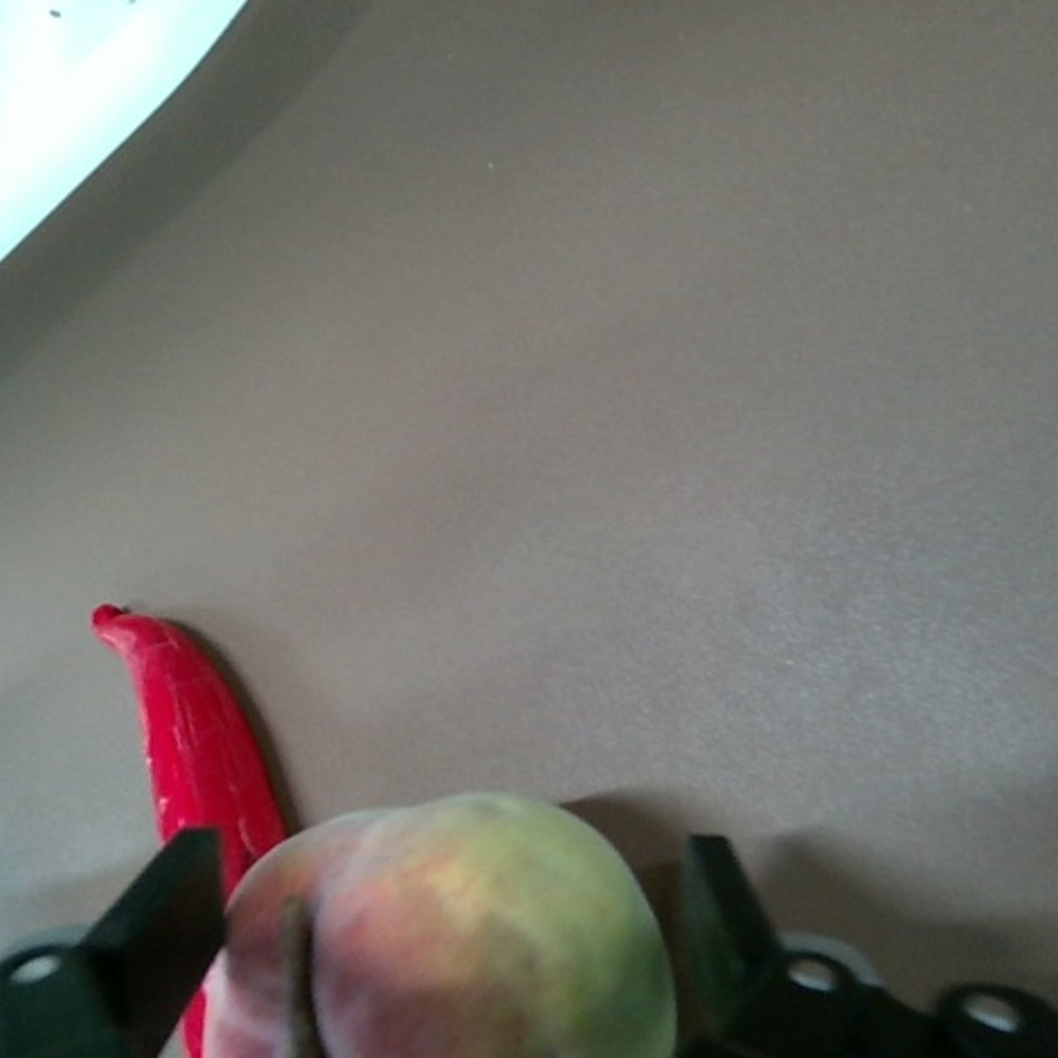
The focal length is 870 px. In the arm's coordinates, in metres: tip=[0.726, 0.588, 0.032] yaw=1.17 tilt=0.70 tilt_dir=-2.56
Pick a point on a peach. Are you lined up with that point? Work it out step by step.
Peach: pixel (471, 944)
Going straight down, the gripper lands at: (463, 860)
Error right in the image ≈ 0.020 m
Error up in the image ≈ -0.009 m
Image right, in the arm's axes = (cos(yaw), sin(yaw)) = (cos(1.17), sin(1.17)) = (0.390, 0.921)
Image up, in the arm's axes = (-sin(yaw), cos(yaw)) = (-0.921, 0.390)
Move = error right × image right + error up × image up = 0.020 × (0.390, 0.921) + (-0.009) × (-0.921, 0.390) = (0.016, 0.015) m
Goal = tip + move = (0.726, 0.588) + (0.016, 0.015) = (0.742, 0.603) m
Distance to move = √(0.016² + 0.015²) = 0.022 m
Lined up (within 0.02 m)? 0.022 ≥ 0.02, so no
